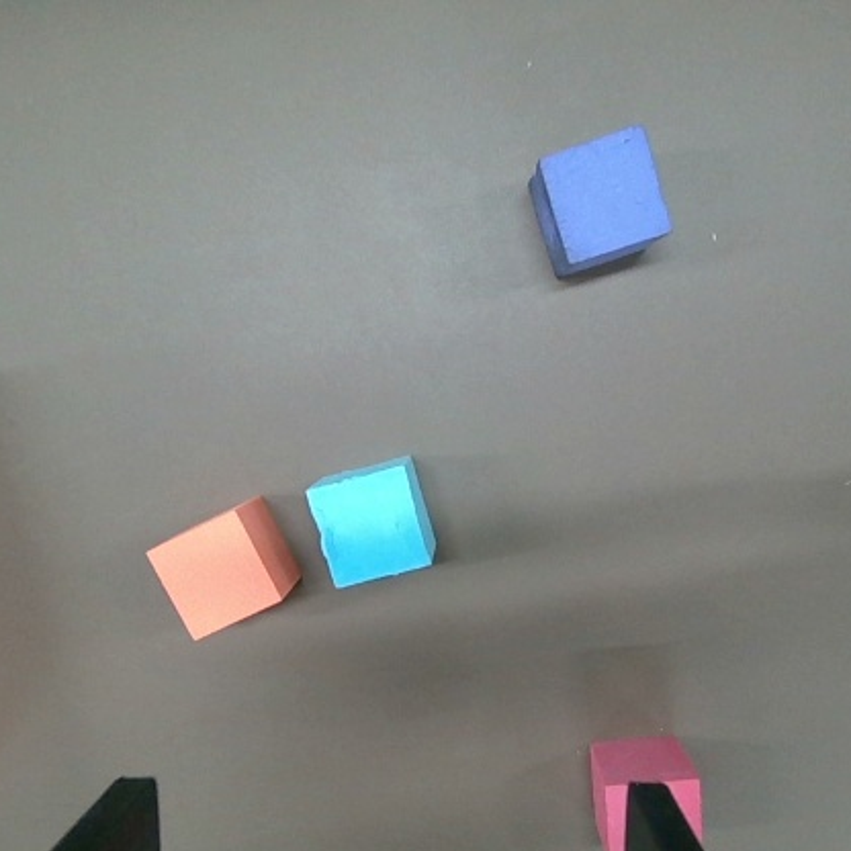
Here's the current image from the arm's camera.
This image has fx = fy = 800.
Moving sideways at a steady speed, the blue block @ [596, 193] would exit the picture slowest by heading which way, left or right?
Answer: Left.
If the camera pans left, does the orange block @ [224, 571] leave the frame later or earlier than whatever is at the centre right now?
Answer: Later.
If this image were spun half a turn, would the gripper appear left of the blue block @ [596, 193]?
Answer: No.
